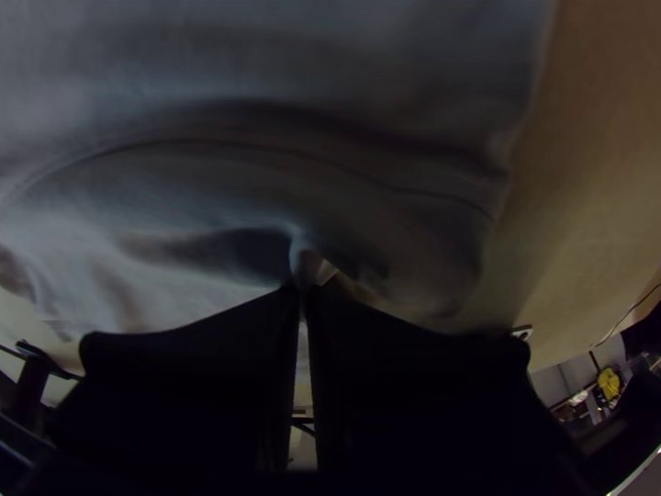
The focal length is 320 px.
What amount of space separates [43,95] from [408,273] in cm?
14.2

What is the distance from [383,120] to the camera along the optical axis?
0.078 m

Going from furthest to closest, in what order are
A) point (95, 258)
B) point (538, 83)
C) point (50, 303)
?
point (50, 303) > point (95, 258) > point (538, 83)

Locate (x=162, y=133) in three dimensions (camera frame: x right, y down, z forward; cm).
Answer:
(-4.6, -3.0, 7.3)

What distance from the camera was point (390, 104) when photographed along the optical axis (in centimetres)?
7.5

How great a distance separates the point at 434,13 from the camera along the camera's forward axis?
0.192 feet

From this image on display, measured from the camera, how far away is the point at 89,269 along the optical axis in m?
0.105

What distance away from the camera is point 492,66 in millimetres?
69

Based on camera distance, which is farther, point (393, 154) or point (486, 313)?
point (486, 313)

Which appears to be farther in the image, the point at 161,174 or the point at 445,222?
the point at 445,222

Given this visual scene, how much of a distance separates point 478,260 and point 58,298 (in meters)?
0.204

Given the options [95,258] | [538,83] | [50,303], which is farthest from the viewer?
[50,303]

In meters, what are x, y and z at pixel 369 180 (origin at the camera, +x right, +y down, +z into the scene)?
(0.011, -0.019, 0.090)

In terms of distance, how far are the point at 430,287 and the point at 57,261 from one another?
0.164 metres

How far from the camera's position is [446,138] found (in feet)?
0.272

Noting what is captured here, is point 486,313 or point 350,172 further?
point 486,313

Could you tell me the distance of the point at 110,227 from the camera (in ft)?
0.301

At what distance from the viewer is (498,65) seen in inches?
2.69

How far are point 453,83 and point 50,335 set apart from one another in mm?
257

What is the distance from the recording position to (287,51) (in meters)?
0.063

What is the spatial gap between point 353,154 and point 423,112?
23 mm

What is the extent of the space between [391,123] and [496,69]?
0.036 meters

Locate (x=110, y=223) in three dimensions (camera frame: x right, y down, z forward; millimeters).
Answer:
(-76, -6, 91)
